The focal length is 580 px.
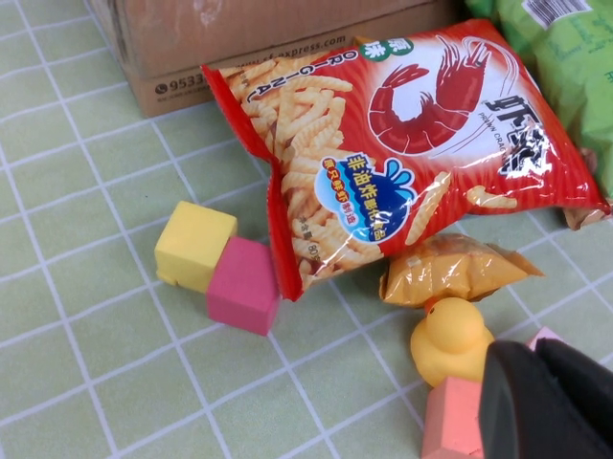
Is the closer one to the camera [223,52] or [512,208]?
[512,208]

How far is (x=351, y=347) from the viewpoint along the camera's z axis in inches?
13.25

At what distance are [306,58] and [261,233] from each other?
0.11m

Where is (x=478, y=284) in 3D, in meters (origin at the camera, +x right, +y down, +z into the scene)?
(0.098, 0.026, 0.326)

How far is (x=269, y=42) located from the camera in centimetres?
39.3

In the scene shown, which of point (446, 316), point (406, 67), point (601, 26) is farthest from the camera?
point (601, 26)

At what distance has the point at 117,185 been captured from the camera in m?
0.38

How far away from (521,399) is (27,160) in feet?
1.24

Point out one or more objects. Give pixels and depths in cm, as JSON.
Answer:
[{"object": "yellow duck", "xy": [450, 338], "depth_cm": 31.2}]

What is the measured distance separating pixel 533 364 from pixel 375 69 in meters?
0.28

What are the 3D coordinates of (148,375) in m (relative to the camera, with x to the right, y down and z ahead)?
(-0.084, 0.075, 0.317)

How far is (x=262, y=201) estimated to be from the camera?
385 millimetres

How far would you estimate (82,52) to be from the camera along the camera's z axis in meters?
0.45

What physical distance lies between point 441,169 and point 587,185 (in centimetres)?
9.7

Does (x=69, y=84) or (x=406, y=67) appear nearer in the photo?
(x=406, y=67)

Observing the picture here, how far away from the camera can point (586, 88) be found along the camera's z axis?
1.230 ft

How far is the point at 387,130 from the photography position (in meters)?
0.33

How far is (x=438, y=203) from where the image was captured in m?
0.32
